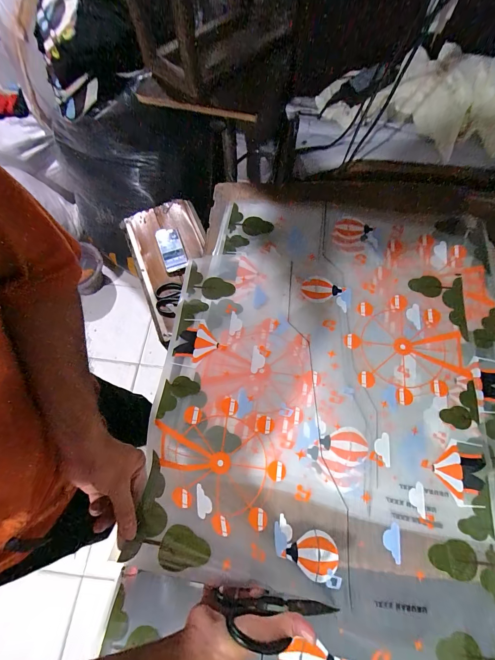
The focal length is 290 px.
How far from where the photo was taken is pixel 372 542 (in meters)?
0.462

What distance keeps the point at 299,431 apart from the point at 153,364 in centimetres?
100.0

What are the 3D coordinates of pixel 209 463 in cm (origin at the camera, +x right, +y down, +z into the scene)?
(-6.6, 22.6, 48.7)

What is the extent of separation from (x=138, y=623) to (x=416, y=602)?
41.1 centimetres

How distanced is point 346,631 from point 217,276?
0.629 meters

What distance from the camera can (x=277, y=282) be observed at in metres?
0.630

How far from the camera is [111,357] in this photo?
4.386 feet

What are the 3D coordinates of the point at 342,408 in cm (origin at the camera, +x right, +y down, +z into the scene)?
(17.7, 14.5, 53.3)

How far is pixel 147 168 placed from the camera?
43.14 inches

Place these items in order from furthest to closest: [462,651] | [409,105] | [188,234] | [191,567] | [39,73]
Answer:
[39,73], [188,234], [409,105], [462,651], [191,567]

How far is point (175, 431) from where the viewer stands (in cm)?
50.1

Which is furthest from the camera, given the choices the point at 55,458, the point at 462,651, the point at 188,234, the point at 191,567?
the point at 188,234

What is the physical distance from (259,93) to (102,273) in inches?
45.34

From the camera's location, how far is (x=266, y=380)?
0.555 m

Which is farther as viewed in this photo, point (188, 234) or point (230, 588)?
point (188, 234)

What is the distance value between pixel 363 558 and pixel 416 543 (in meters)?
0.089

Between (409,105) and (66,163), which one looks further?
(66,163)

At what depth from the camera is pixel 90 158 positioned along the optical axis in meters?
1.095

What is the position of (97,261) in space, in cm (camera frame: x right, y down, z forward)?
(-75.0, -34.5, 141.6)

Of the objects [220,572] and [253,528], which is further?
[253,528]

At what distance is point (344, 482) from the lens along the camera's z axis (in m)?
0.491

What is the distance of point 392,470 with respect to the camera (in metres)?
0.495

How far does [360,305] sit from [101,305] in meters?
1.338
